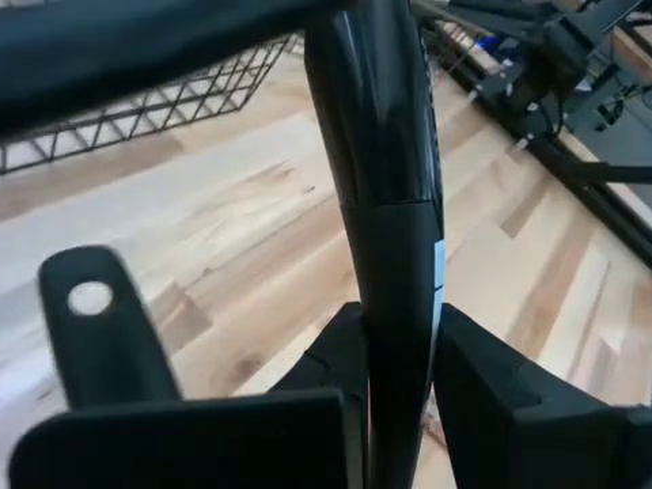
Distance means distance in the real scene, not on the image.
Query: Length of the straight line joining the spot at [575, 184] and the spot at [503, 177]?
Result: 15.0 centimeters
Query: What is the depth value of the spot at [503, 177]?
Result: 58.8 centimeters
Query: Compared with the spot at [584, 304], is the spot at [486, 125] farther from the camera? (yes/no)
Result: yes
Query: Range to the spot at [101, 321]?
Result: 26.0 centimeters
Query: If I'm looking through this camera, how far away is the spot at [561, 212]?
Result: 60.5 centimeters
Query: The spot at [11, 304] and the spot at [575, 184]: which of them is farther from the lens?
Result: the spot at [575, 184]
